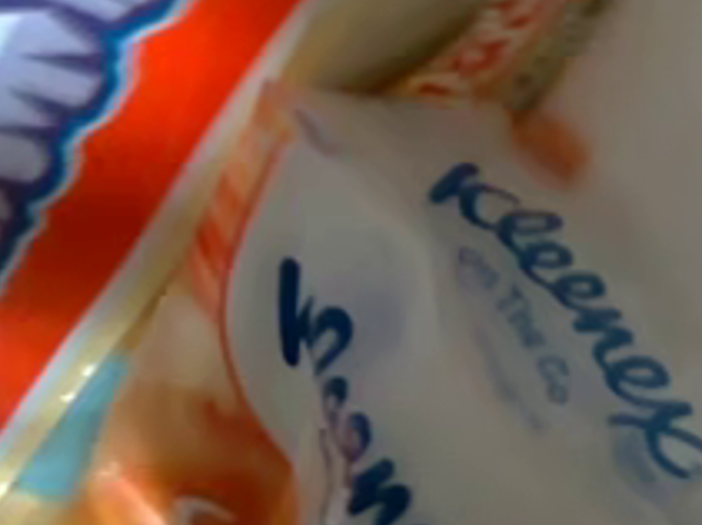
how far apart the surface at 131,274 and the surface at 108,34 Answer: around 0.9 in
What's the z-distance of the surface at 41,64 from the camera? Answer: around 2.9 in
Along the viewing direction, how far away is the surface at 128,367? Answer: around 3.7 in
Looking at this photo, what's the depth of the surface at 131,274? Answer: around 3.5 in
